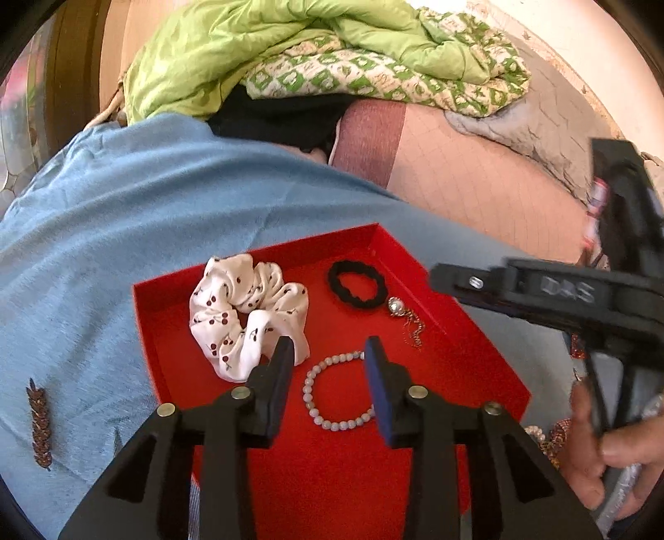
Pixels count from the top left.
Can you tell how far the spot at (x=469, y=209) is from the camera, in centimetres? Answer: 43.5
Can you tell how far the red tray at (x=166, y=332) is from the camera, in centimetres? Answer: 15.2
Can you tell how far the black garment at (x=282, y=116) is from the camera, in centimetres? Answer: 39.0
